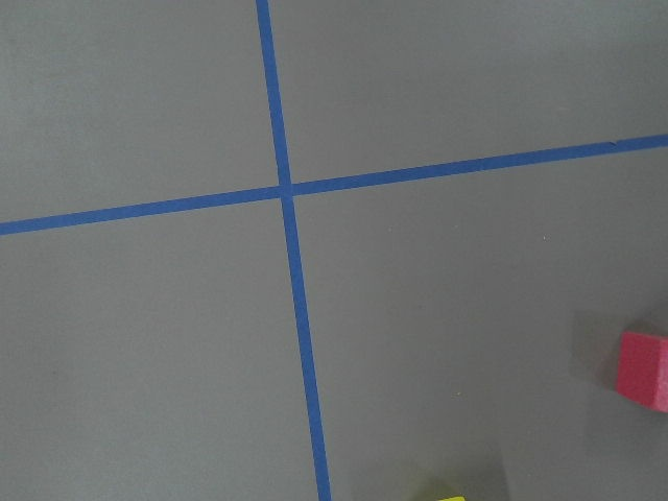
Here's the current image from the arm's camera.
How far would I have to move to get from pixel (x=372, y=74) to pixel (x=625, y=265) in a straight line, in cm?
Around 25.5 centimetres.

How far would I have to move to get from pixel (x=325, y=261) to pixel (x=401, y=197) in a straight line, in cm?
Around 8.1 centimetres.

How far would I have to move to get from pixel (x=115, y=433) to pixel (x=167, y=67) in a straight line, in cm?
Around 30.4 centimetres.

Range to pixel (x=372, y=74), in cm?
About 39.4 centimetres from the camera.

How far is pixel (x=115, y=433) from me, looking through this camera, in cm?
Roughly 39.6 centimetres from the viewpoint.

depth from camera for pixel (x=401, y=197)
Give it in cm.
About 39.3 centimetres.

i need the depth for pixel (x=325, y=261)
Give it in cm.
Its depth is about 39.4 centimetres.

